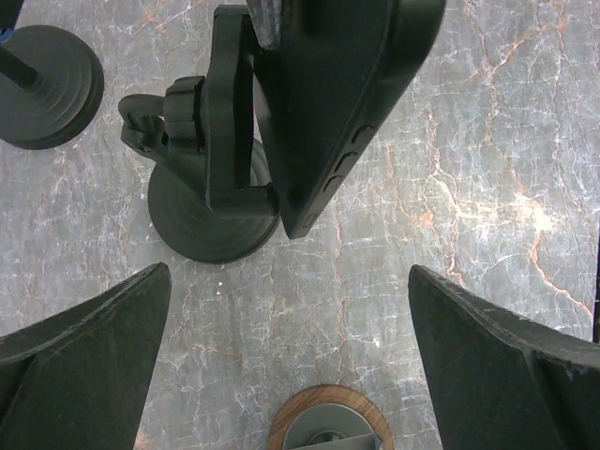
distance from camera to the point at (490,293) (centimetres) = 31.6
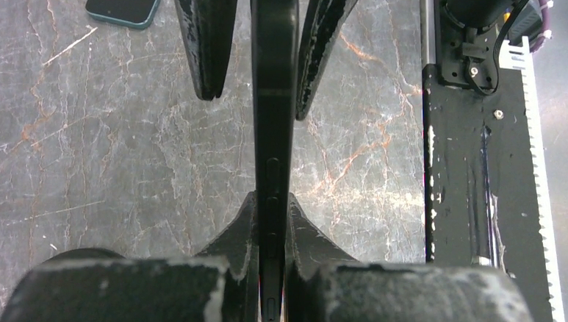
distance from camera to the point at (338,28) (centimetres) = 7.3
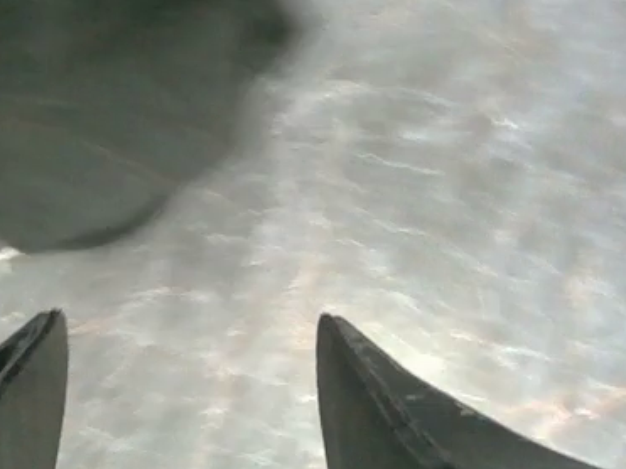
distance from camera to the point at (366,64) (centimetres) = 35.0
